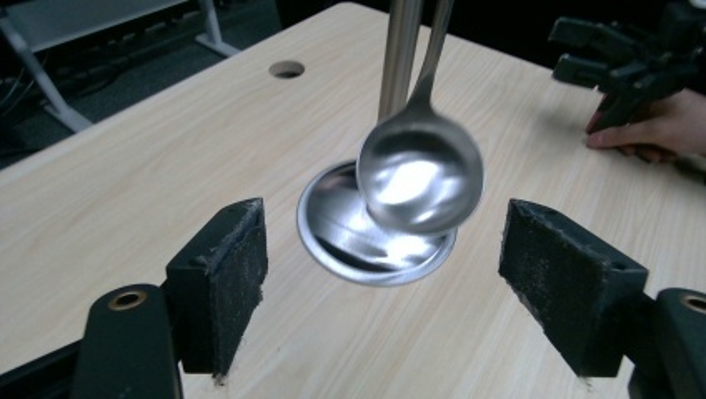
Question: How far from the camera would you say the point at 512,173 is?
Answer: approximately 0.386 meters

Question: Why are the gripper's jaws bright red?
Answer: They're black, not red

Question: What's the depth to the ladle seen at 422,178?
Answer: approximately 0.195 meters

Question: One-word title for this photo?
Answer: Ladle

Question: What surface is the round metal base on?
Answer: A light wood-grain table

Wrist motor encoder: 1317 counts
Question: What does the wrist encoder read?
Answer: 1317 counts

